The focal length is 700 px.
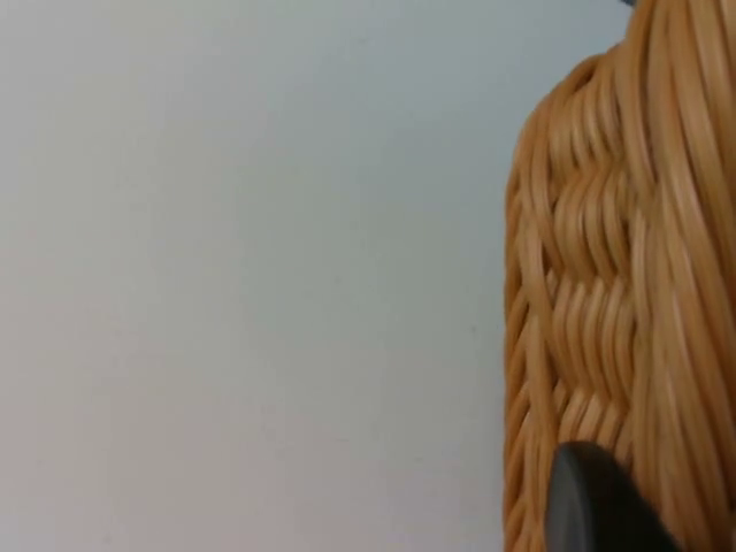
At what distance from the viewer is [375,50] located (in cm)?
32.0

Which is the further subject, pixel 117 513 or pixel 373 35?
pixel 373 35

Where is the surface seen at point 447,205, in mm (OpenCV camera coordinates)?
(34, -37, 315)

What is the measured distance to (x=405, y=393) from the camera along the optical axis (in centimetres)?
27.5

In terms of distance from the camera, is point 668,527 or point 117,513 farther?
point 117,513

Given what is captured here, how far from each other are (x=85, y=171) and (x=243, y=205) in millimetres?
55

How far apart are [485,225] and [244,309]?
12.6 centimetres

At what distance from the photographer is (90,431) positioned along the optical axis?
0.215 meters

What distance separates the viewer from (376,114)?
310 millimetres

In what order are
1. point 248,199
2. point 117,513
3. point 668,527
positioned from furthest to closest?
point 248,199 > point 117,513 > point 668,527

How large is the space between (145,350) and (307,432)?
0.063m

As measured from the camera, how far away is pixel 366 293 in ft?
0.919

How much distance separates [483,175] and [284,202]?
106mm

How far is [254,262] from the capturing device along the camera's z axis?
260 millimetres

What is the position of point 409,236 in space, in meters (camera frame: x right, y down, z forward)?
(0.016, -0.022, 0.299)

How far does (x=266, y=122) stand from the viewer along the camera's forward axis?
279 millimetres

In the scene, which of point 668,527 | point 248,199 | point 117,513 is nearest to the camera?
point 668,527

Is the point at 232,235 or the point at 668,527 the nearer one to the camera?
the point at 668,527

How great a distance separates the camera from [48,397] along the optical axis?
0.212 m

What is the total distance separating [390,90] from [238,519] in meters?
0.193

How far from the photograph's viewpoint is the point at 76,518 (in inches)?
8.12

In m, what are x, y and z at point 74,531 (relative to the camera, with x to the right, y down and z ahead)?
(-0.086, 0.070, 0.205)

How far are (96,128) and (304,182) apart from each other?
0.079 meters
